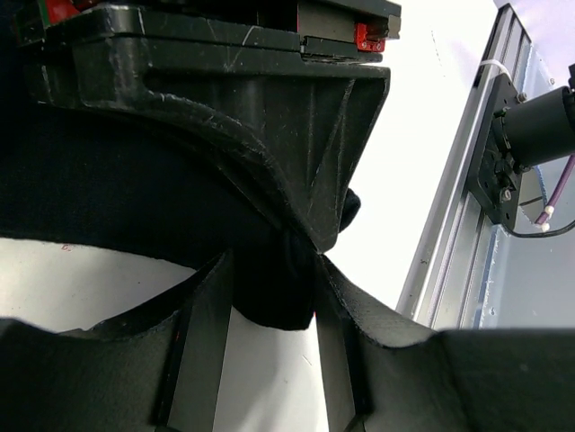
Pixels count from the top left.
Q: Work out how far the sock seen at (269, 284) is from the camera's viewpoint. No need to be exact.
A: About 0.16 metres
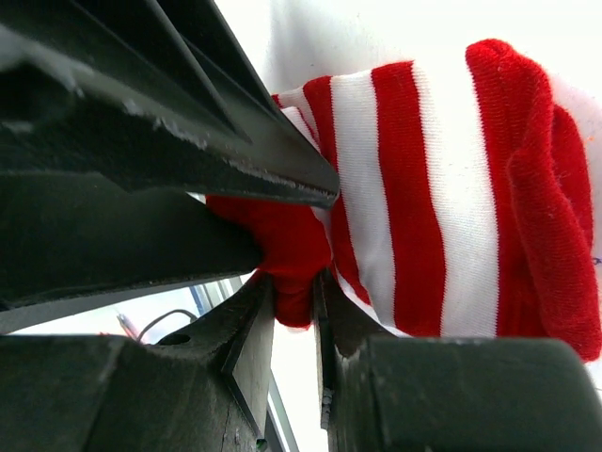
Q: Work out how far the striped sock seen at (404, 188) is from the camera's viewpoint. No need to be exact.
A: About 0.10 metres
